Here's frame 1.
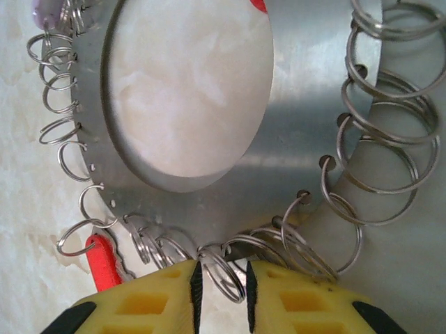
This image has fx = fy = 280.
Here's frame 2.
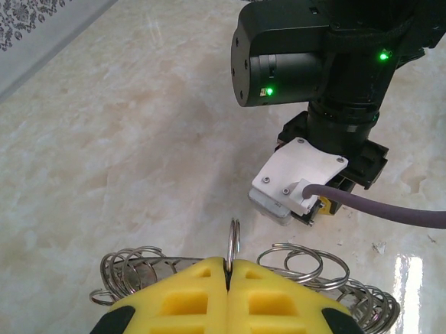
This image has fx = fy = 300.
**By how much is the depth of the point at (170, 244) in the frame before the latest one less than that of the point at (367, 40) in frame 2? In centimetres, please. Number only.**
7.0

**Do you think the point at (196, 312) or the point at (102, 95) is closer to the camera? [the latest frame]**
point at (196, 312)

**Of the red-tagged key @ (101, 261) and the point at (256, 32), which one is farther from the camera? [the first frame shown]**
red-tagged key @ (101, 261)

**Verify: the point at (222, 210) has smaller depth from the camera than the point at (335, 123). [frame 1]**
No

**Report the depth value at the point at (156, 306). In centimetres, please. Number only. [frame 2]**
6.6

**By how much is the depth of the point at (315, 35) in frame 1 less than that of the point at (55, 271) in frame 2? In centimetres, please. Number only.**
26.2

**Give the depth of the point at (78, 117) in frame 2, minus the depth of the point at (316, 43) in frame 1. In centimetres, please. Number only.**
39.7

